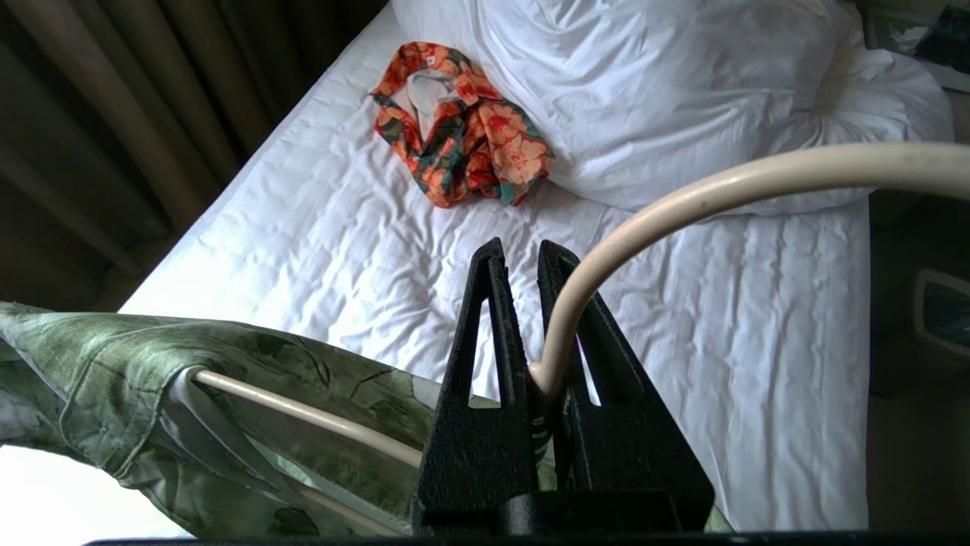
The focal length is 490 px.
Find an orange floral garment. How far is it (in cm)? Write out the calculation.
Pixel: (462, 125)
Opposite edges: (411, 174), (496, 89)
Size in the image = sqrt((496 - 411)**2 + (174 - 89)**2) = 120 px
Physical size ~ 22.8 cm
Depth = focal length * physical size / size in the image = 490 * 22.8 / 120 = 93.1 cm
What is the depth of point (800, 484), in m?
0.67
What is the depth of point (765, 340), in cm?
78.5
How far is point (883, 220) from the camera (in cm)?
155.9
